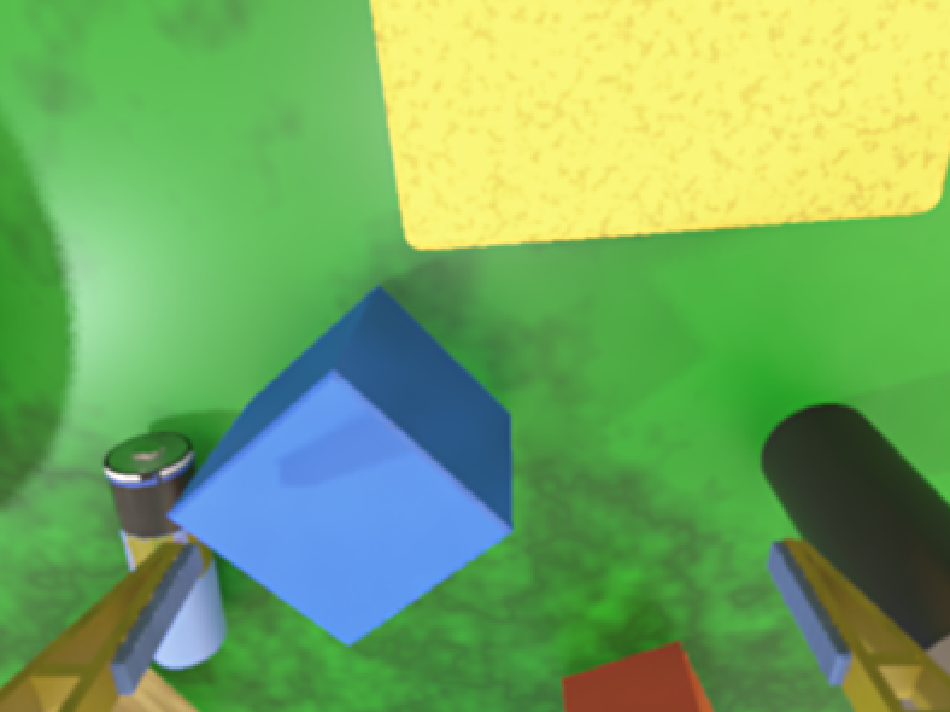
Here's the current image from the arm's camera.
How far is the sponge at (678,3) from the end of the gripper fingers?
=> The gap from the gripper tips to the sponge at (678,3) is around 4.0 inches.
In the approach direction, what's the distance between the fingertips and the battery?
=> The forward offset of the battery from the gripper's fingertips along the tool axis is 1.9 inches.
remaining end effector advance to the cube at (358,474)?
=> Counting only the direction the gripper points, the cube at (358,474) is ahead of the jaw tips by 0.6 inches.
In which direction and by how much should the end effector translate sideways to align with the cube at (358,474)?
=> Measured left/right from the fingertips, the cube at (358,474) sits 1.0 inches left.
Q: how far are the fingertips from the cylinder?
=> Measured from the fingertips, the cylinder is 3.4 inches away.
For the next grasp on the battery, shift left or shift right?
=> Horizontally, the battery is offset from the gripper to the left.
